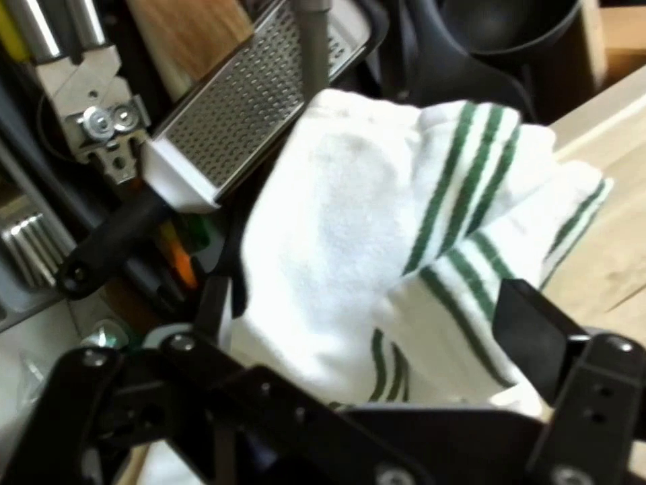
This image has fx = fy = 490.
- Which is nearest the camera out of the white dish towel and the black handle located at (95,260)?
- the white dish towel
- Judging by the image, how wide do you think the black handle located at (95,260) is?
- about 27 mm
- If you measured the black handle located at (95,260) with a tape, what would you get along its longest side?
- about 90 mm
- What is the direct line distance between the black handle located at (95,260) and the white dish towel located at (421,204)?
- about 209 mm
